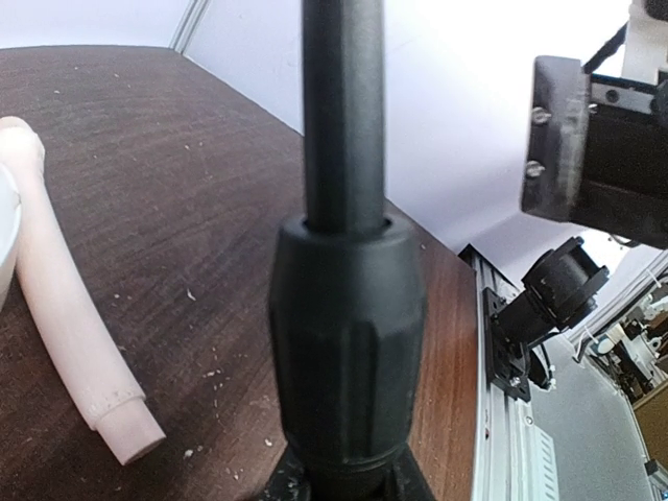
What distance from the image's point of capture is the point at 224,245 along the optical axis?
10.33 inches

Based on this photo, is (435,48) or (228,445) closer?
(228,445)

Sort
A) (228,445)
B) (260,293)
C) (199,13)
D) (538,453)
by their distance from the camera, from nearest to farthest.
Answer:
(228,445), (260,293), (538,453), (199,13)

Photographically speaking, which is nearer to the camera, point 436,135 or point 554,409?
point 554,409

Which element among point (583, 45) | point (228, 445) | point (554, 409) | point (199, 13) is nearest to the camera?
point (228, 445)

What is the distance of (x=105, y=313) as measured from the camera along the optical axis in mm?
166

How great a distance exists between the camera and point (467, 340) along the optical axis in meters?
0.370

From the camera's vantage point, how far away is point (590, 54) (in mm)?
400

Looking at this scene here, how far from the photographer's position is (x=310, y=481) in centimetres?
6.0

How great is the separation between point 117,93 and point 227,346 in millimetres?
346

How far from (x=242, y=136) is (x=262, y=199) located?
136 millimetres

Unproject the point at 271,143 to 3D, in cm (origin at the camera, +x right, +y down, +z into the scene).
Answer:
(-9.7, -15.9, 45.3)

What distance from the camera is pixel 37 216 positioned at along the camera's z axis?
0.137 m

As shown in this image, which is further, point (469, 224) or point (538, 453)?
point (469, 224)

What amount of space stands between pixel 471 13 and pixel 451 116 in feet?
0.594

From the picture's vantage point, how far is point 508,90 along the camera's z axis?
0.475 metres

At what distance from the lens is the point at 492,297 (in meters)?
0.479

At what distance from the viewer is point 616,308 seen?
20.93 inches

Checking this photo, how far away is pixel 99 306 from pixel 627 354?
1363 millimetres

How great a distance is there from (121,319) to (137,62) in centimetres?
46.3

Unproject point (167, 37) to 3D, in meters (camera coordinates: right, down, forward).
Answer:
(-0.350, -0.446, 0.544)

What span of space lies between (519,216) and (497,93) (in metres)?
0.212

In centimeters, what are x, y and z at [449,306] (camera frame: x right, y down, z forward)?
(12.7, 5.4, 40.4)
